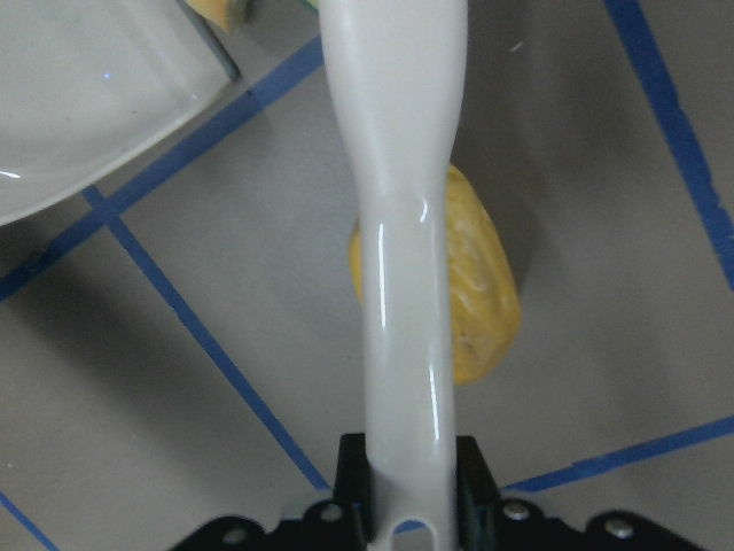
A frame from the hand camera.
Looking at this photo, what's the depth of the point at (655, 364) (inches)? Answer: 9.5 in
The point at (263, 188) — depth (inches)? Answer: 9.5 in
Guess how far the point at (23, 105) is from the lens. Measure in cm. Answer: 24.3 cm
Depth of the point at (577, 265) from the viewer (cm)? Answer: 22.9 cm
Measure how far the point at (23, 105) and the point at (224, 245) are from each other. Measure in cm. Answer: 11.0 cm
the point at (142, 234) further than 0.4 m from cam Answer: no
